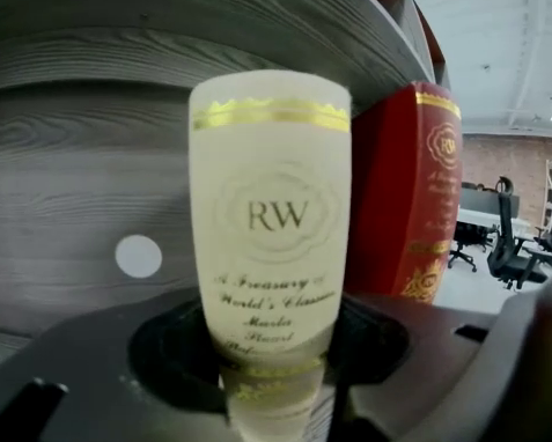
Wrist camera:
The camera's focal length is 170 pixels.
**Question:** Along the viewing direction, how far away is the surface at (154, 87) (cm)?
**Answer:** The camera is 10.4 centimeters from the surface at (154, 87).

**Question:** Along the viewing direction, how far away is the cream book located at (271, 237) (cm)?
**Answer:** The camera is 4.7 centimeters from the cream book located at (271, 237).

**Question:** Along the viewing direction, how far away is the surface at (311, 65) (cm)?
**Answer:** The camera is 14.0 centimeters from the surface at (311, 65).

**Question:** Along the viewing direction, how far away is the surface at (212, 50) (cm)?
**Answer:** The camera is 10.7 centimeters from the surface at (212, 50).

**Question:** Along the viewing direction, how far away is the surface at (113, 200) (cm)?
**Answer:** The camera is 12.3 centimeters from the surface at (113, 200).

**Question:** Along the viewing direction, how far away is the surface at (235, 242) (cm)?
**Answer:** The camera is 4.7 centimeters from the surface at (235, 242).

